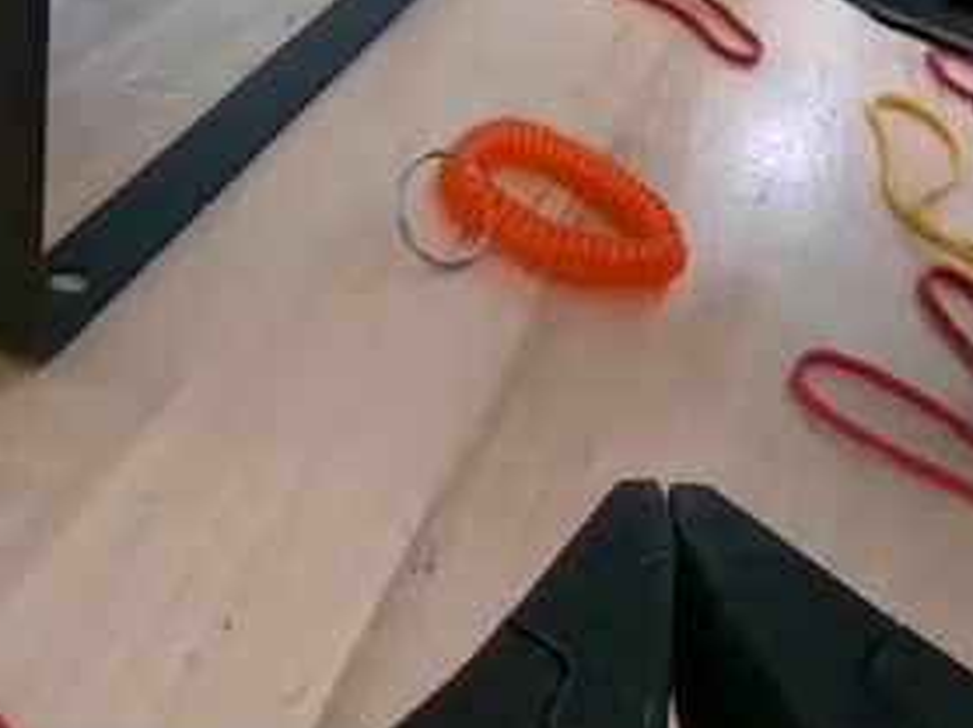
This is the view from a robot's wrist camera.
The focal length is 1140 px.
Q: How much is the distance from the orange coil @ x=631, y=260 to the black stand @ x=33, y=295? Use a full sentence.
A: Measured in 3D, the distance from the orange coil @ x=631, y=260 to the black stand @ x=33, y=295 is 124 millimeters.
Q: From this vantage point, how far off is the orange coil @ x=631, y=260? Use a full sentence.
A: Measured from the camera, the orange coil @ x=631, y=260 is 252 millimeters away.
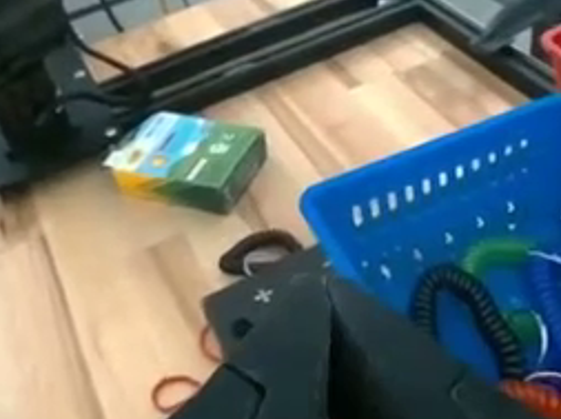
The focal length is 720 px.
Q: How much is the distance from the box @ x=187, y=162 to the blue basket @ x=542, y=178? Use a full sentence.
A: Measured in 3D, the distance from the box @ x=187, y=162 to the blue basket @ x=542, y=178 is 311 millimeters.
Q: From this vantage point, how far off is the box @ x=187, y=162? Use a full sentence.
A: Measured from the camera, the box @ x=187, y=162 is 541 millimeters away.
